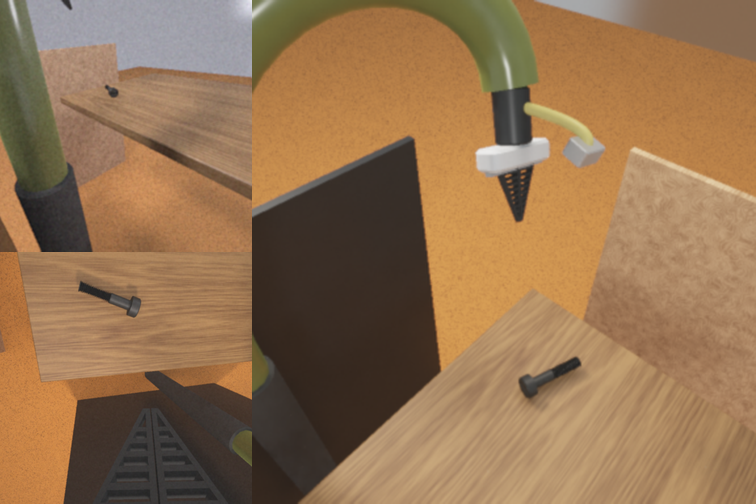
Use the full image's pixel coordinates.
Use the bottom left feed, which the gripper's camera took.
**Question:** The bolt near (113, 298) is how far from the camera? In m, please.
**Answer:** Approx. 0.355 meters.

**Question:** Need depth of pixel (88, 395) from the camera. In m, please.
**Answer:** Approx. 1.281 meters.

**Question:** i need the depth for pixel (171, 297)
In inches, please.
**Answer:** Approx. 15.8 inches.

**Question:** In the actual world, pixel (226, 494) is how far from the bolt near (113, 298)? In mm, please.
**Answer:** Approx. 575 millimeters.

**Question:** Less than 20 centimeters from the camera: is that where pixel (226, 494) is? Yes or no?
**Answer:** No.

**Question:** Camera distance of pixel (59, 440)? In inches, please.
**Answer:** Approx. 52.0 inches.

